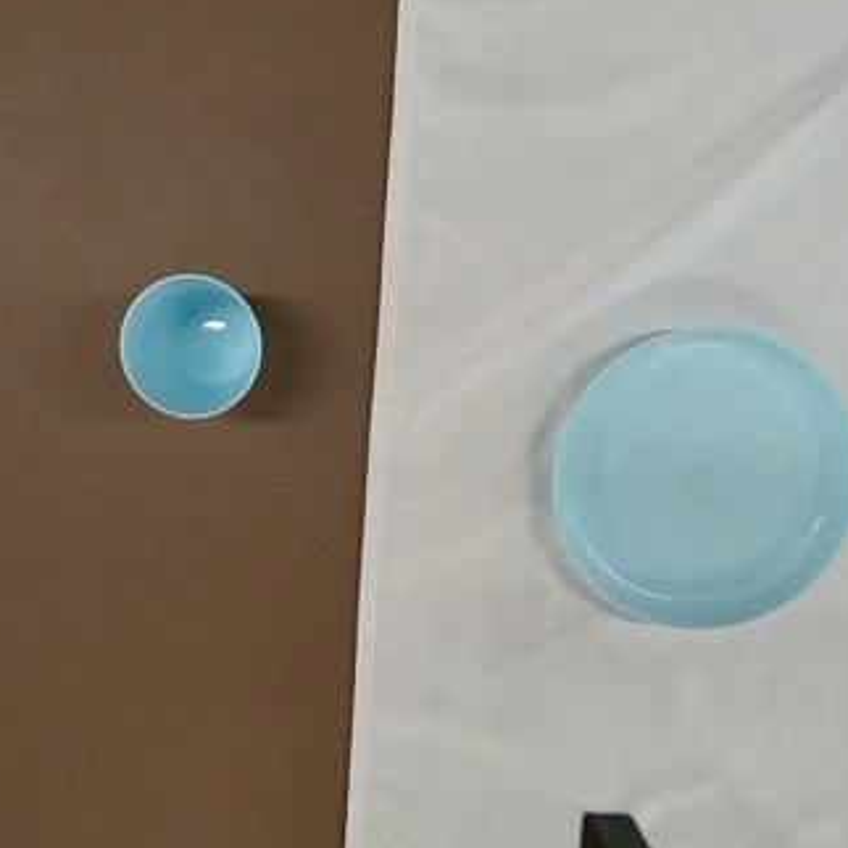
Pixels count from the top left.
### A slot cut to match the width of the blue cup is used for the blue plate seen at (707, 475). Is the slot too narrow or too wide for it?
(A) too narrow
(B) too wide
(A)

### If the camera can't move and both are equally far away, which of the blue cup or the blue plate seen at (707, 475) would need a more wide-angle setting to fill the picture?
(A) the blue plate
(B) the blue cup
(A)

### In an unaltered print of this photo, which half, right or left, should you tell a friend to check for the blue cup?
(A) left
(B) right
(A)

